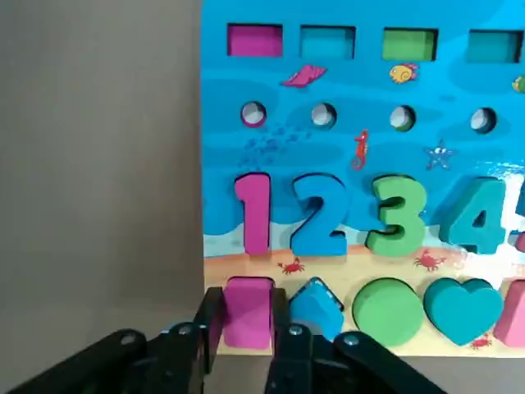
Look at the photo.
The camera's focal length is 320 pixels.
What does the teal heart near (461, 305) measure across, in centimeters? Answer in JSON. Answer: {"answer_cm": 3.6}
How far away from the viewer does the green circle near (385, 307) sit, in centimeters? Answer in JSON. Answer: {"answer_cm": 15.7}
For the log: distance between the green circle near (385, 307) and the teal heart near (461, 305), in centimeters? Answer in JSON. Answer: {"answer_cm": 3.7}
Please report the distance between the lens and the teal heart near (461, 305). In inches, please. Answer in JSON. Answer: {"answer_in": 6.2}
